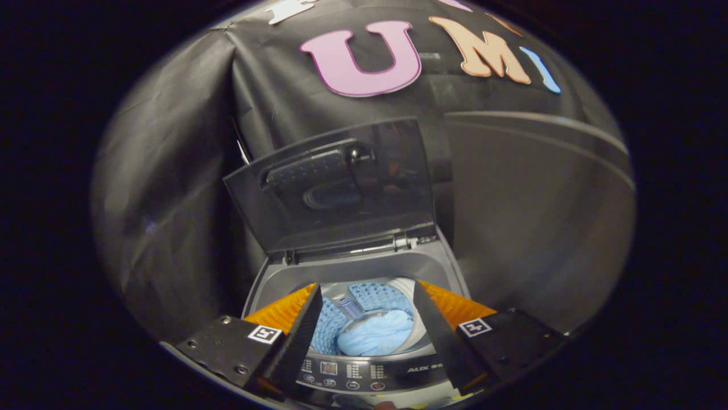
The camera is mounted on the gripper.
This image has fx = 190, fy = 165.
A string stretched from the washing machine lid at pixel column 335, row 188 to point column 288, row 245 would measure 0.176 meters.
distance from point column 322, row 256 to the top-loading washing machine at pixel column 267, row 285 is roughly 0.138 meters
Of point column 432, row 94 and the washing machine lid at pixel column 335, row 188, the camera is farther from point column 432, row 94.
